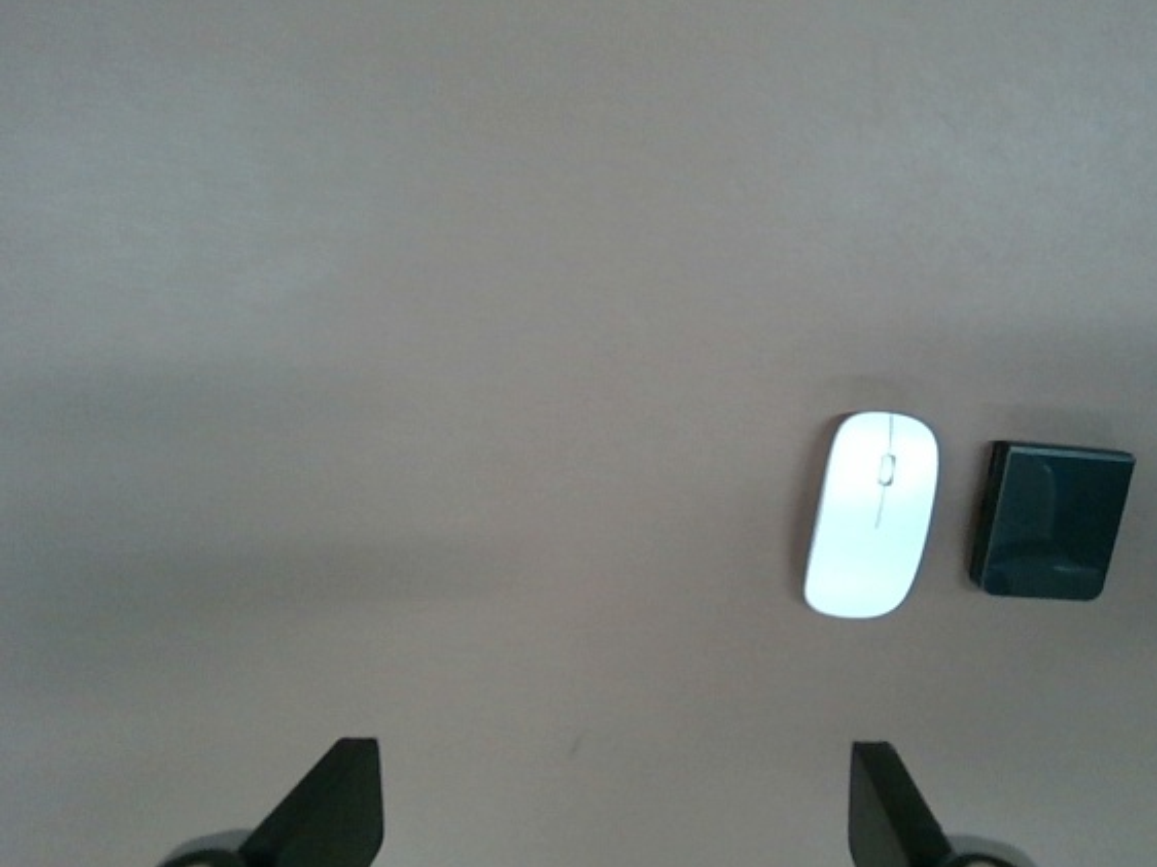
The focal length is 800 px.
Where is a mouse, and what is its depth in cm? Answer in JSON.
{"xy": [880, 474], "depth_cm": 39.9}
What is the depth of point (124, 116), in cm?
35.4
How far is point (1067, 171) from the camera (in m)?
0.39
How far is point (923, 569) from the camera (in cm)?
44.0
